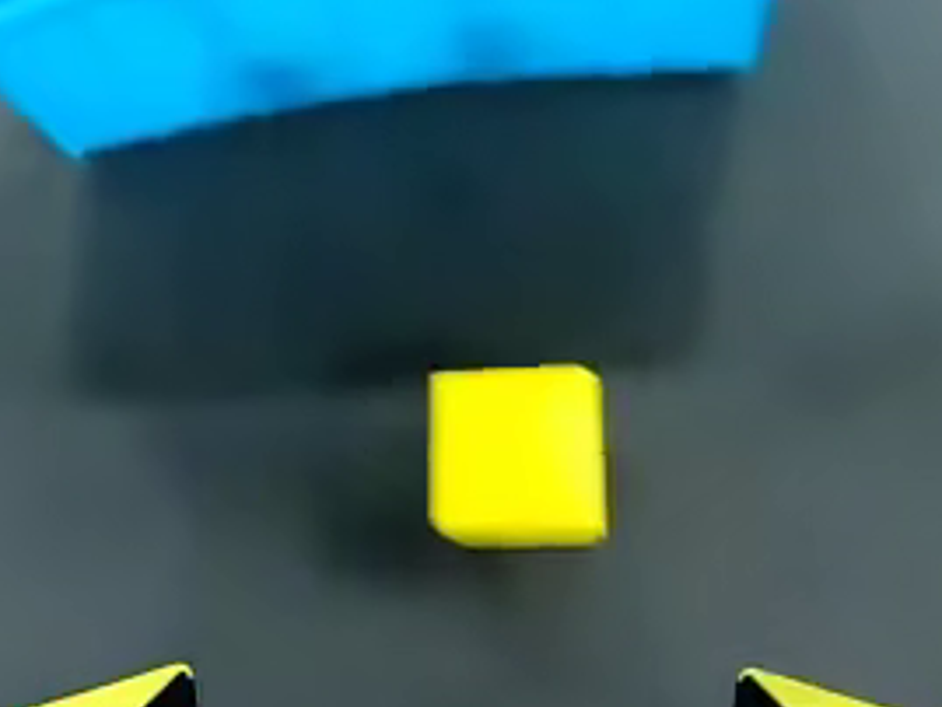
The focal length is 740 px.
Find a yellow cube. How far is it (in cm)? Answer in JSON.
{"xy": [520, 449], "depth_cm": 13.6}
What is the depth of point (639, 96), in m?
0.189
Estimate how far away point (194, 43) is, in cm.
17.0
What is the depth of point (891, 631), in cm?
14.1
